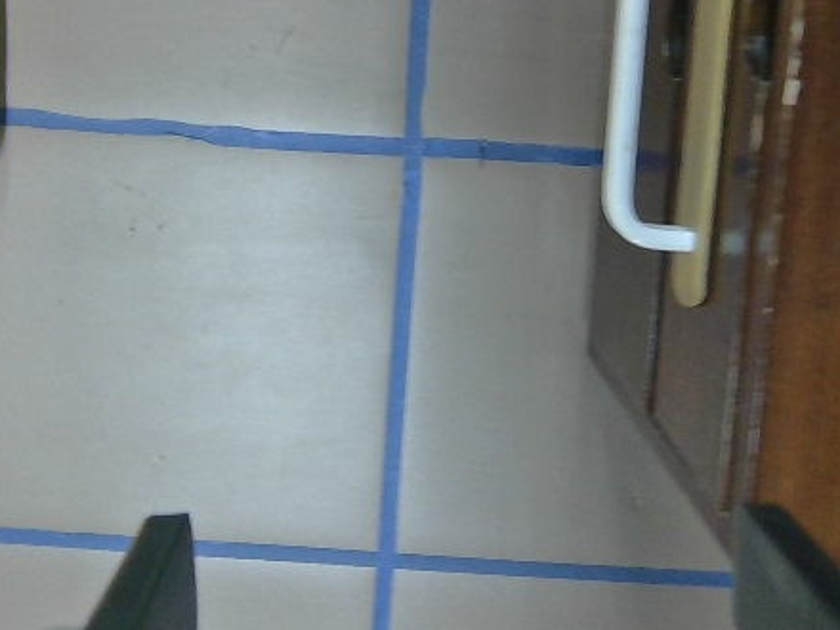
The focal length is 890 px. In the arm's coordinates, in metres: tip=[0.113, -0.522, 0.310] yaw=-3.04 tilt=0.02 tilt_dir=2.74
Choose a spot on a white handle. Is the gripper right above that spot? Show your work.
White handle: at (623, 104)
Spot straight below the gripper: (407, 246)
Error right in the image ≈ 0.072 m
Error up in the image ≈ 0.075 m
Image right, in the arm's axes = (cos(yaw), sin(yaw)) = (cos(-3.04), sin(-3.04)) = (-0.995, -0.101)
Image up, in the arm's axes = (-sin(yaw), cos(yaw)) = (0.101, -0.995)
Move = error right × image right + error up × image up = 0.072 × (-0.995, -0.101) + 0.075 × (0.101, -0.995) = (-0.064, -0.082) m
Target = tip + move = (0.113, -0.522) + (-0.064, -0.082) = (0.049, -0.604) m
Length of the move = √((-0.064)² + (-0.082)²) = 0.104 m
Lined up (within 0.02 m)? 0.104 ≥ 0.02, so no
